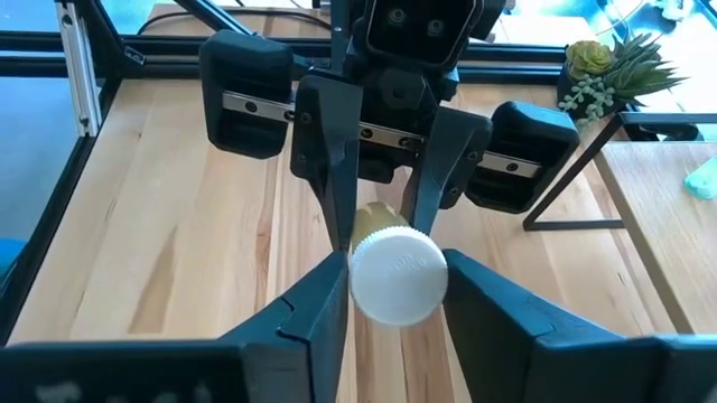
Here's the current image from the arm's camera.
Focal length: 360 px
<question>If a robot asked for the leftmost of the light blue bottle seen at column 696, row 185 and the white cap seen at column 399, row 266 picked the light blue bottle seen at column 696, row 185, did it make a mistake?
(a) no
(b) yes</question>
<answer>b</answer>
<question>To push the light blue bottle seen at column 696, row 185 away from the white cap seen at column 399, row 266, should I put my hand on the left or right side of the light blue bottle seen at column 696, row 185, as seen from the camera?
(a) left
(b) right</question>
<answer>a</answer>
<question>If the photo were a map with north at the top, would the light blue bottle seen at column 696, row 185 be north of the white cap seen at column 399, row 266?
(a) no
(b) yes</question>
<answer>b</answer>
<question>If the camera faces along -z, as in OpenGL, which would have the larger z coordinate, the white cap seen at column 399, row 266 or the light blue bottle seen at column 696, row 185?
(a) the light blue bottle
(b) the white cap</question>
<answer>b</answer>
<question>Consider two claims. First: the white cap seen at column 399, row 266 is farther from the lens than the light blue bottle seen at column 696, row 185. Second: the light blue bottle seen at column 696, row 185 is farther from the lens than the white cap seen at column 399, row 266. Which one is wrong, the second claim or the first claim?
(a) the first claim
(b) the second claim</question>
<answer>a</answer>
